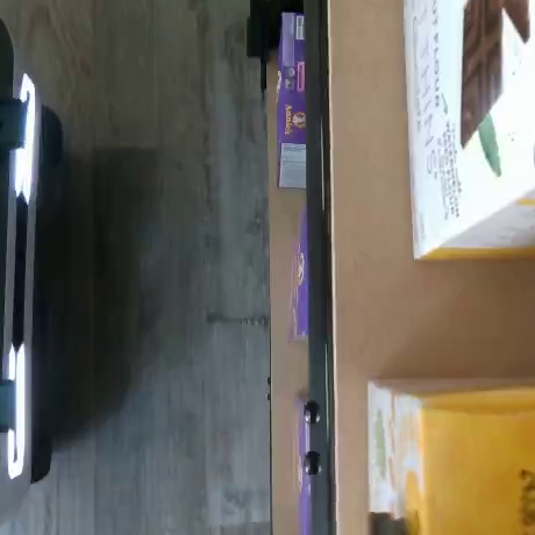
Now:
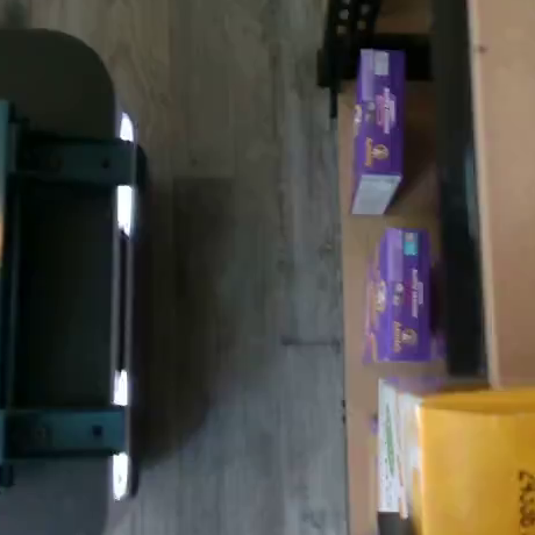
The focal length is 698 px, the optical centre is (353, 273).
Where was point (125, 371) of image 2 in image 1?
[23, 345]
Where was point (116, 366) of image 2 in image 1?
[12, 339]
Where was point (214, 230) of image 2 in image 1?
[137, 203]
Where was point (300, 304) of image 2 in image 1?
[227, 280]
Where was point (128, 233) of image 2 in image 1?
[28, 201]
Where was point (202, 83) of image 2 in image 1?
[126, 48]
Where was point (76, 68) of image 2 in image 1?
out of view
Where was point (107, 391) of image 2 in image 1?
out of view
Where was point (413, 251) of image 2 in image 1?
hidden
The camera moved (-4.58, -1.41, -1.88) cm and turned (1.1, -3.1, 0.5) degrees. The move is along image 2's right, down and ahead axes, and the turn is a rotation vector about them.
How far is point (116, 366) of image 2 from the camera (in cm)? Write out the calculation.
In image 1: (12, 339)
Lens distortion: small
With the camera's turn undone = (12, 339) rotated by (-1.1, 3.1, -0.5) degrees = (58, 354)
Disparity in x = 58 - 116 = -58 px
Pixels from centre = 58 - 353 = -295 px
Depth = (focal length · move right - pixels from centre · move ahead) / disparity = (698 · (-4.58) - (-295) · (-1.88)) / (-58) = (-3196.84 - 554.6) / (-58) = -3751.44 / (-58) = 64.7 cm
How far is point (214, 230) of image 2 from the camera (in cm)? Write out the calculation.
In image 1: (137, 203)
Lens distortion: small
With the camera's turn undone = (137, 203) rotated by (-1.1, 3.1, -0.5) degrees = (178, 219)
Disparity in x = 178 - 214 = -36 px
Pixels from centre = 178 - 353 = -175 px
Depth = (focal length · move right - pixels from centre · move ahead) / disparity = (698 · (-4.58) - (-175) · (-1.88)) / (-36) = (-3196.84 - 329) / (-36) = -3525.84 / (-36) = 97.9 cm
